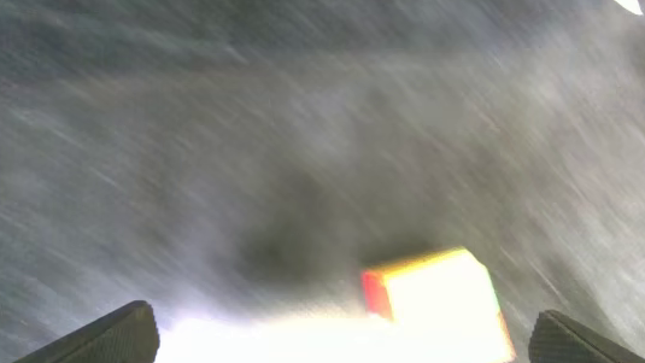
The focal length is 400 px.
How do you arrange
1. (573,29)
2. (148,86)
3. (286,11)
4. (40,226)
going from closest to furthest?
(40,226), (148,86), (286,11), (573,29)

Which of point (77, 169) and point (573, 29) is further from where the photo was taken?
point (573, 29)

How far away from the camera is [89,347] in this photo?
75 mm

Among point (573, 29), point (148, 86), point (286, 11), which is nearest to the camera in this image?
point (148, 86)

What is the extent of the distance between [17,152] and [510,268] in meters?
0.32

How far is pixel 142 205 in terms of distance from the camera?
0.24 meters

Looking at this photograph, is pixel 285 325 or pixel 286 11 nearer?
pixel 285 325

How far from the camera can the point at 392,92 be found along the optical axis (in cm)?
27.9

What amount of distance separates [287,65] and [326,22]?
44 millimetres

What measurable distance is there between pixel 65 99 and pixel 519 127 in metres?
0.30

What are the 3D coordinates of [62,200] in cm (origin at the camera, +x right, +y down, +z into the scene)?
(-14.9, 1.1, 23.4)

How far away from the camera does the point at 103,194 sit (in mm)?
238

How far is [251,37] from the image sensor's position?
27.1 centimetres

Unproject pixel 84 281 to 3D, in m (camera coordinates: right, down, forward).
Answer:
(-0.134, 0.057, 0.228)

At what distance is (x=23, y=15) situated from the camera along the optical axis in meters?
0.25

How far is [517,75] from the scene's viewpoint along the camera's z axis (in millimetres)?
298

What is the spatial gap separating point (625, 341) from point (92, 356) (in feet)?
1.10

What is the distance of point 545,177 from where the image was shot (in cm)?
28.4

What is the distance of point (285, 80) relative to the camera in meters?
0.27

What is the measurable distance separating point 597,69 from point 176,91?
324 mm

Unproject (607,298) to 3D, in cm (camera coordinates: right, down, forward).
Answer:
(20.7, 8.5, 27.2)

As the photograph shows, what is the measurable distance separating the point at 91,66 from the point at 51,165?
0.213 feet
